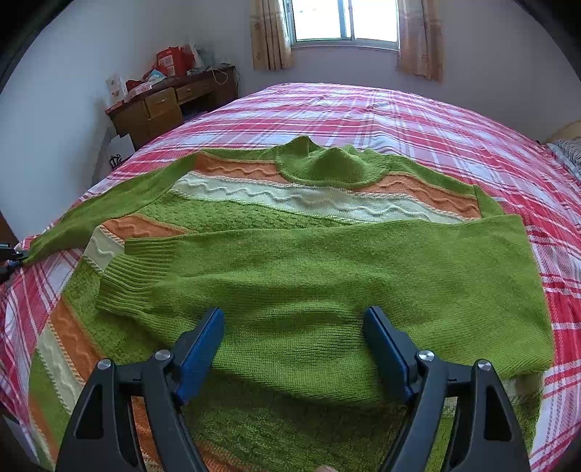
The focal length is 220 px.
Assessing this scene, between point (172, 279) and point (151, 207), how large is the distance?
0.374 feet

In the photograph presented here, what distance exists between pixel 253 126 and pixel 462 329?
16.42 inches

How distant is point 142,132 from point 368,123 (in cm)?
152.4

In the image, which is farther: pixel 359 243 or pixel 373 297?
pixel 359 243

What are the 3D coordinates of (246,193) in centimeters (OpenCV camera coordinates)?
(-4.5, -5.4, 20.7)

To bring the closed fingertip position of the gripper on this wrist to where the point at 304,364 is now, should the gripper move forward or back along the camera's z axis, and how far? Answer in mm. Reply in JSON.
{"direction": "back", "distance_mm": 38}

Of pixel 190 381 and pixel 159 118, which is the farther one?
pixel 159 118

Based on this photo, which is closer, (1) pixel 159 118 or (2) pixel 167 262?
(2) pixel 167 262

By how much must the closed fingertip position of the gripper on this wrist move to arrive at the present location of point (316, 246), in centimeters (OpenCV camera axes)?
(1.4, -3.8, 0.9)

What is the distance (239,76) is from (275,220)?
222.0 centimetres

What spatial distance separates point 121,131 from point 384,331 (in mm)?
1954

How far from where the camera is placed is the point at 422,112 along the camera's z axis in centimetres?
44.7

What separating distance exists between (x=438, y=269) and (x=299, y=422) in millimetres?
116

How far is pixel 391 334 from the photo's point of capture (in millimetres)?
81

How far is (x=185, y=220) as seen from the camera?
177 mm

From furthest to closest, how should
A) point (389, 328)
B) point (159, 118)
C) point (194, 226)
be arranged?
point (159, 118), point (194, 226), point (389, 328)

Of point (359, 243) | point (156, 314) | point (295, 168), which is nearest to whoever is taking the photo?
point (156, 314)

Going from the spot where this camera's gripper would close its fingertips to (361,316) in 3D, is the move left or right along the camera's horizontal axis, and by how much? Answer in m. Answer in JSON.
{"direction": "right", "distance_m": 0.034}

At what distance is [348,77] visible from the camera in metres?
1.367

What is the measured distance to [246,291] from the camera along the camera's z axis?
0.383ft

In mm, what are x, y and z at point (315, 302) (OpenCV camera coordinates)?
(11, 27, 111)

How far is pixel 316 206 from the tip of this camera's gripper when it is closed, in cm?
9.0

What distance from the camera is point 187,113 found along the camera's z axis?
1425 mm

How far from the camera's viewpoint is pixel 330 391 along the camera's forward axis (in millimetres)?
80

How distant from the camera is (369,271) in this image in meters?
0.120

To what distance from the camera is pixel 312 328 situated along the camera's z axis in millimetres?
104

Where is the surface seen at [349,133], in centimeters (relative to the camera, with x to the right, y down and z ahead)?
(8.8, -18.1, 30.4)
